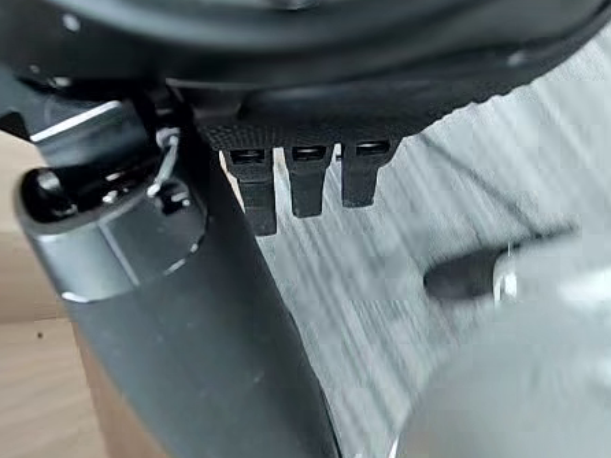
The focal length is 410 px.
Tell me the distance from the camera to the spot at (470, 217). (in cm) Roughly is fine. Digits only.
58
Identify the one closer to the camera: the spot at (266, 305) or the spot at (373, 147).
spot at (266, 305)
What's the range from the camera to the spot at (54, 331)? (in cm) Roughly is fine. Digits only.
66
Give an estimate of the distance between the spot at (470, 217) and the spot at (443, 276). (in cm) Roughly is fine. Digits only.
8
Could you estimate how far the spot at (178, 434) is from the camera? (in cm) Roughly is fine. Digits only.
6
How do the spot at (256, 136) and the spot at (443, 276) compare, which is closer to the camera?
spot at (256, 136)
